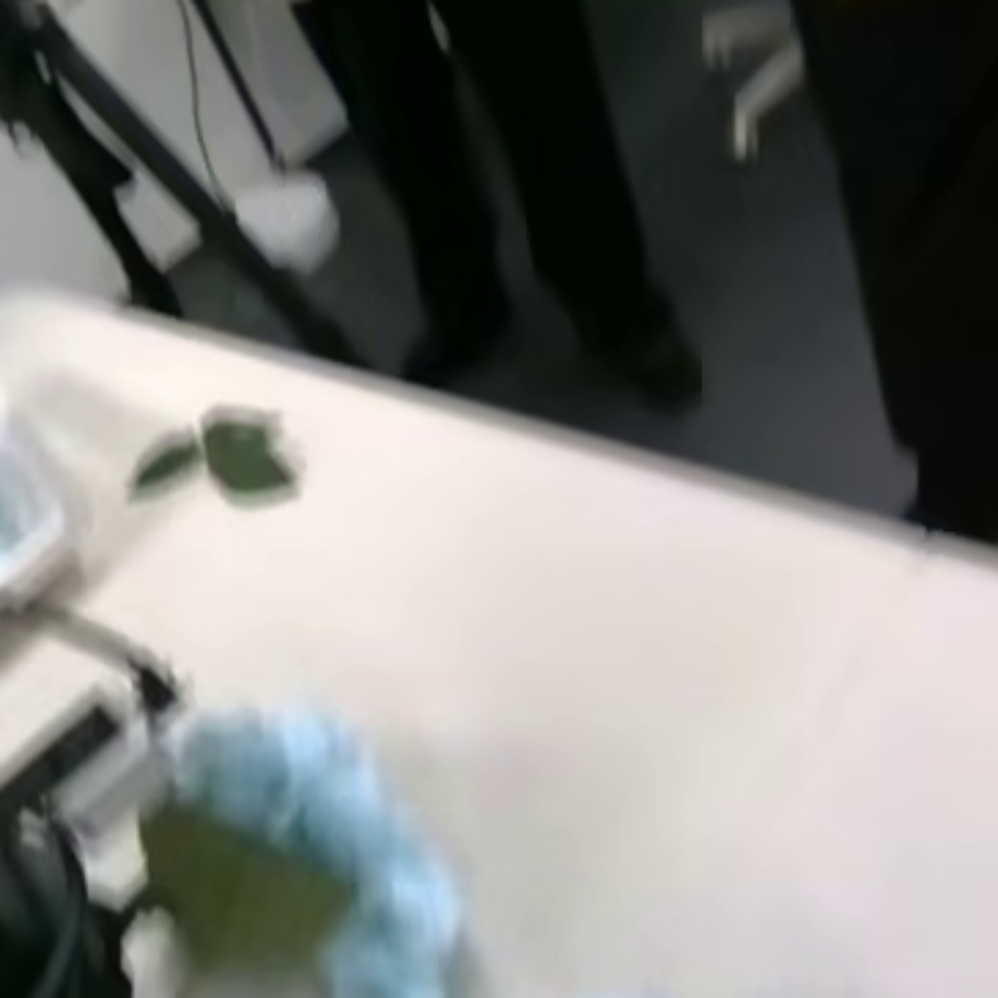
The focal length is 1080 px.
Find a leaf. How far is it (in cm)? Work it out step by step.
Location: (242, 456)
Edge pixels: (209, 468), (278, 441)
Span in the image = √((278 - 209)² + (468 - 441)²) = 74 px
Physical span ≈ 4.8 cm
Depth = focal length · physical span / span in the image = 1080 · 4.8 / 74 = 70.1 cm
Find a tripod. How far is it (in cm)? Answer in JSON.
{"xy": [31, 72], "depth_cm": 102.2}
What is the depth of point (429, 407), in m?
0.687
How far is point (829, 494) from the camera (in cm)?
153.2
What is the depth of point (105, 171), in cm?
107.8
